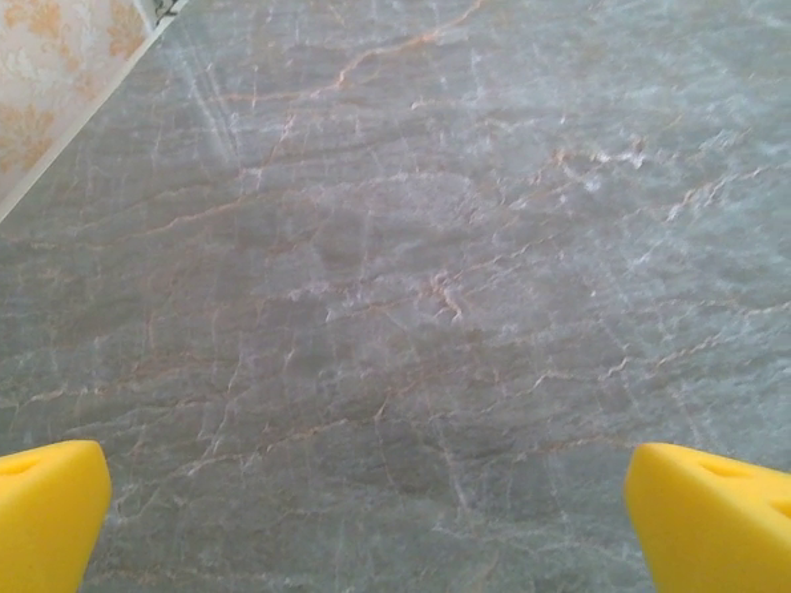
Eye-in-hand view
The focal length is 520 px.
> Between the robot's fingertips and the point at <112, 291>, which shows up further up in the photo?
The point at <112, 291>.
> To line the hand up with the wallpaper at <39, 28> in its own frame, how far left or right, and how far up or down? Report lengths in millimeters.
229 mm to the left; 69 mm up.
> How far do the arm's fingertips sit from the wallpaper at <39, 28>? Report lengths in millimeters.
Around 406 mm.
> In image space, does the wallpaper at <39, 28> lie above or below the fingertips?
Above.
